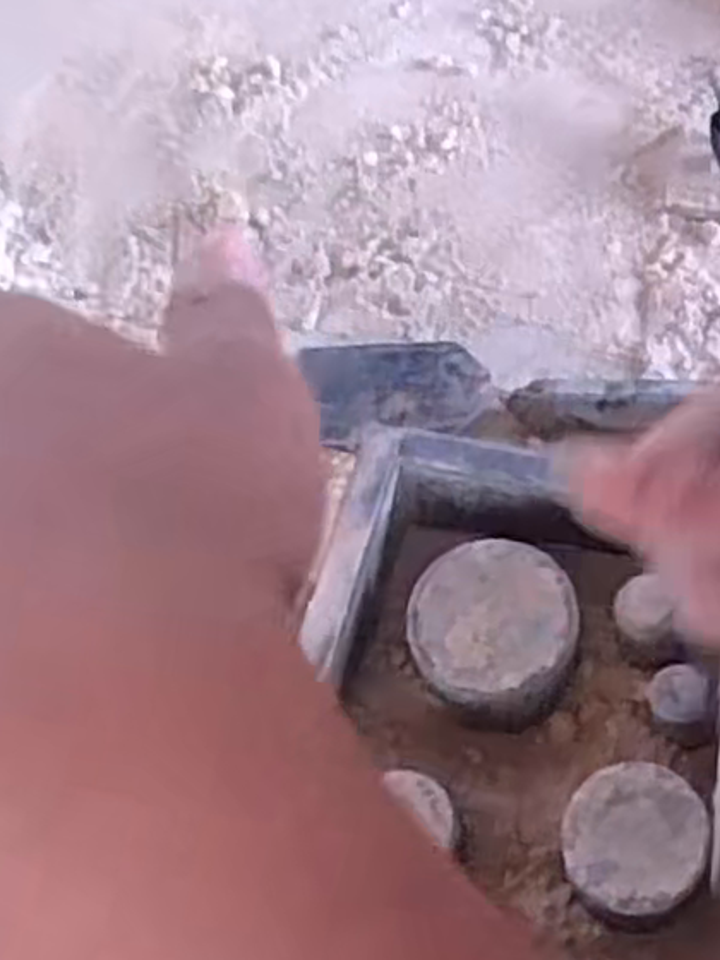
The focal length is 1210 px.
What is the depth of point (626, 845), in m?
0.481
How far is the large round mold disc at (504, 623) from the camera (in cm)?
54.9
